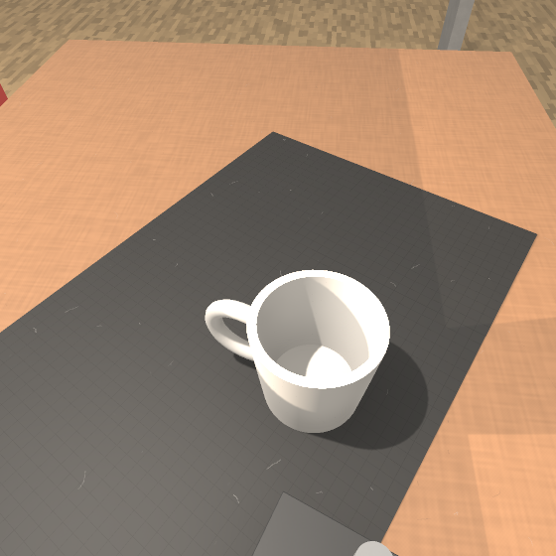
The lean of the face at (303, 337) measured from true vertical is 5°.
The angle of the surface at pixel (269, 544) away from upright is 90°.
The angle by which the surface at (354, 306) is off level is 85°.
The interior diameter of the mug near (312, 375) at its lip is 61 mm.
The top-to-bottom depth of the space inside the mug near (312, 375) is 61 mm.
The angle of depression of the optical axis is 49°.
